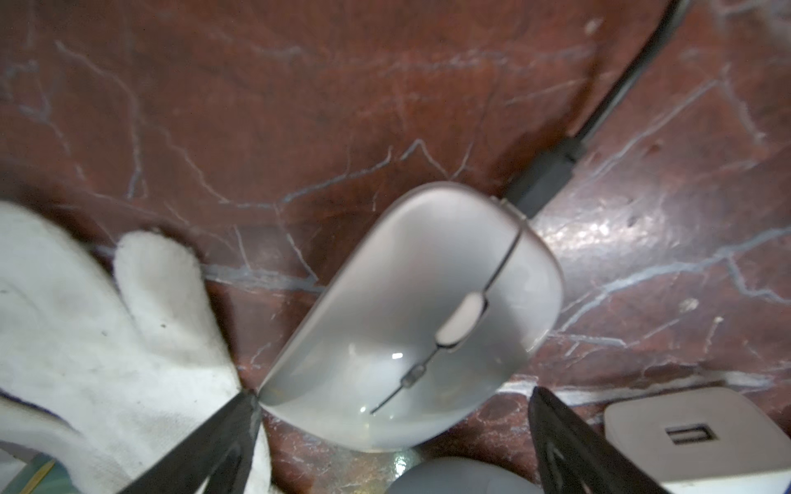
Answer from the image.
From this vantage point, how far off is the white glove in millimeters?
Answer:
109 millimeters.
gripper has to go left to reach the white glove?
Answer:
Yep.
